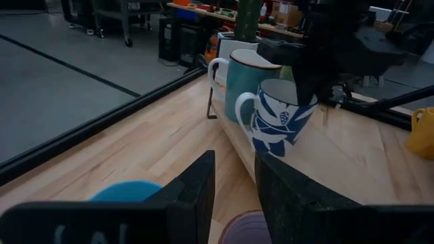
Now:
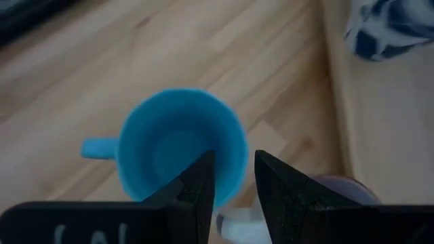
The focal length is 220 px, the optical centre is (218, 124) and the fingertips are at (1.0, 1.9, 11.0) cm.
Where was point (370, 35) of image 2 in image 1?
[258, 139]
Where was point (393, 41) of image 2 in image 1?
[271, 139]
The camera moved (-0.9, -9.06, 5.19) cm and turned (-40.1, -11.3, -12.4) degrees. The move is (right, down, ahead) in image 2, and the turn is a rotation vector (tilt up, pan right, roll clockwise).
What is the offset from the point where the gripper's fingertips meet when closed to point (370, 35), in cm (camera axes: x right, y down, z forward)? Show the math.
Same point in image 1: (258, 139)
Lens distortion: small
With the camera's turn undone = (258, 139) rotated by (40.1, 11.3, 12.4) degrees = (336, -23)
Disparity in y = -23 − 35 = -58 px
Pixels from centre = -23 − 124 = -147 px
Depth = (focal length × move down − pixels from centre × move ahead) ÷ disparity = (220 × (-9.06) − (-147) × 5.19) ÷ (-58) = (-1993.2 − (-762.93)) ÷ (-58) = -1230.27 ÷ (-58) = 21.2 cm
Right of the camera ≈ 14.8 cm
Down from the camera ≈ -8.6 cm
Offset = (right, down, depth) − fingertips = (14.8, -8.6, 21.2) − (1.0, 1.9, 11.0) = (13.8, -10.5, 10.2) cm
Would the fingertips close on that exact spot? no
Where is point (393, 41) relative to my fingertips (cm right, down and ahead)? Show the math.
Same point in image 1: (271, 139)
Lens distortion: small
With the camera's turn undone = (271, 139) rotated by (40.1, 11.3, 12.4) degrees = (354, -20)
Disparity in y = -20 − 41 = -61 px
Pixels from centre = -20 − 124 = -144 px
Depth = (focal length × move down − pixels from centre × move ahead) ÷ disparity = (220 × (-9.06) − (-144) × 5.19) ÷ (-61) = (-1993.2 − (-747.36)) ÷ (-61) = -1245.84 ÷ (-61) = 20.4 cm
Right of the camera ≈ 16.5 cm
Down from the camera ≈ -7.7 cm
Offset = (right, down, depth) − fingertips = (16.5, -7.7, 20.4) − (1.0, 1.9, 11.0) = (15.5, -9.6, 9.4) cm
Would the fingertips close on that exact spot? no
